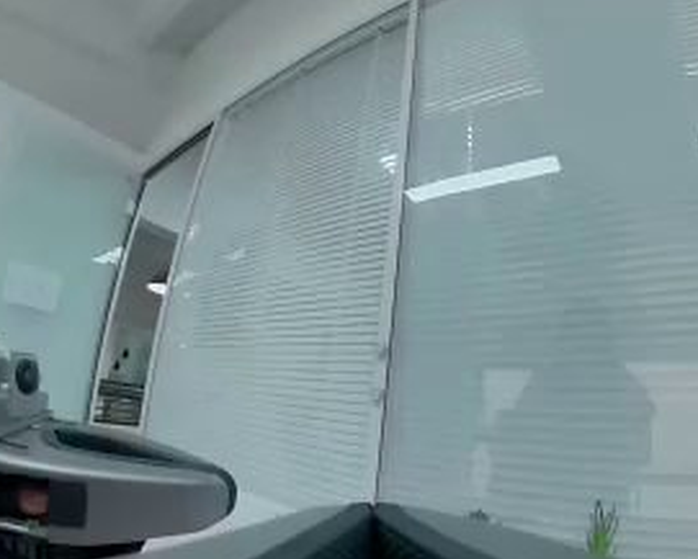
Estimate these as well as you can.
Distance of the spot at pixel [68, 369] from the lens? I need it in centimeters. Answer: Approx. 197.2 centimetres
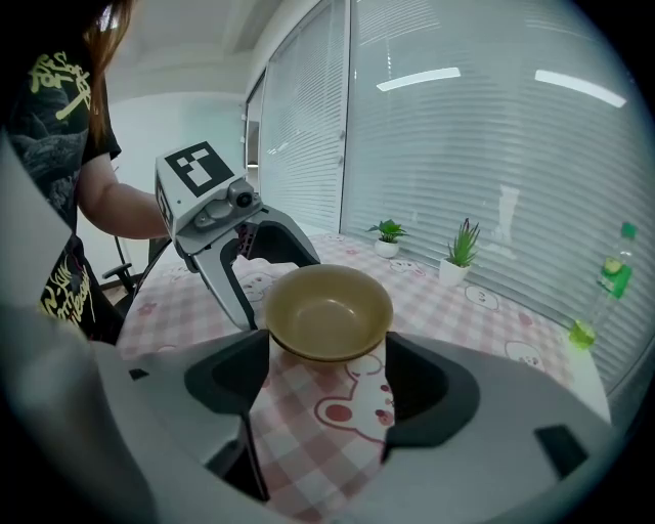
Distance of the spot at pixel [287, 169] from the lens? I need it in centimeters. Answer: Approx. 87.9 centimetres
